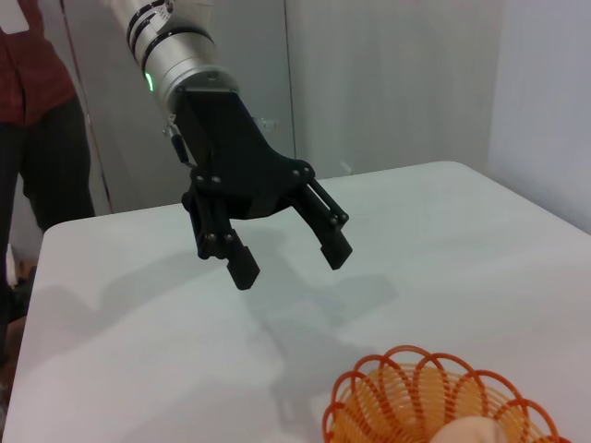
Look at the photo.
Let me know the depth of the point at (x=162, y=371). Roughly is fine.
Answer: Roughly 47 centimeters.
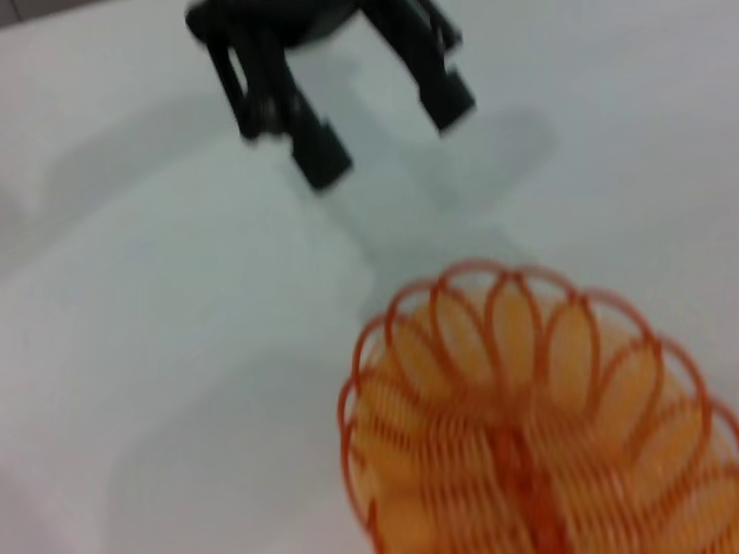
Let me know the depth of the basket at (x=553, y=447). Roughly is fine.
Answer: Roughly 34 centimeters.
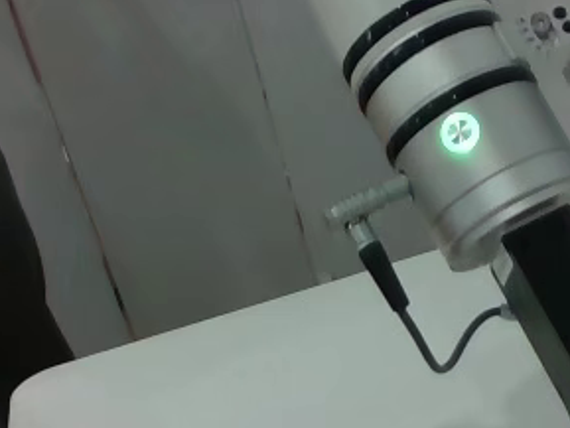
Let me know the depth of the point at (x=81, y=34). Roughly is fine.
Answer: Roughly 205 centimeters.
